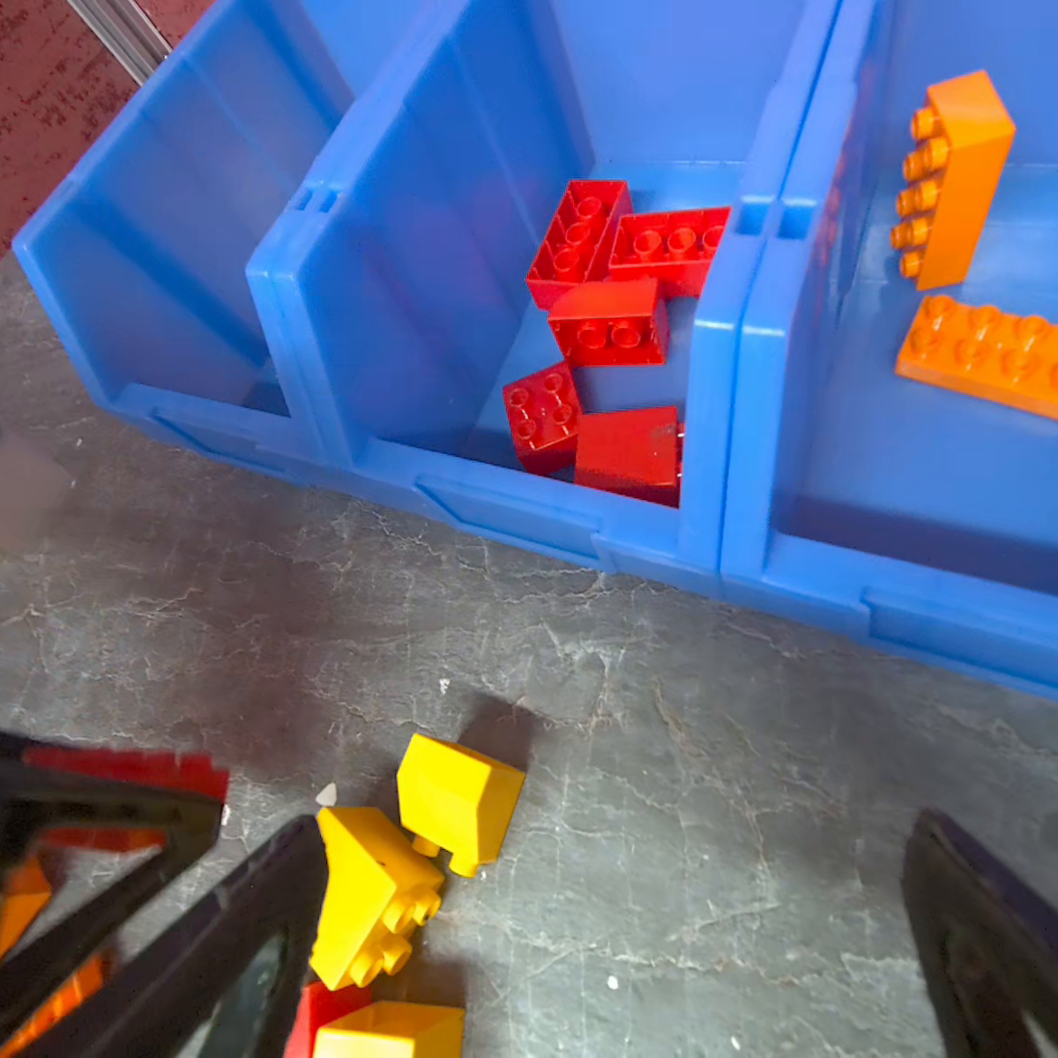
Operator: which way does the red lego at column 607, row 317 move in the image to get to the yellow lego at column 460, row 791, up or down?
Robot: down
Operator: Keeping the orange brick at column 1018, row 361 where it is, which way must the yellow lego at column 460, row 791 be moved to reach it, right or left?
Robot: right
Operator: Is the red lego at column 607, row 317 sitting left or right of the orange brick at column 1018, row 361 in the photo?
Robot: left
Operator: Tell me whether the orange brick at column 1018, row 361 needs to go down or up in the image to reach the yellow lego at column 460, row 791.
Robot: down
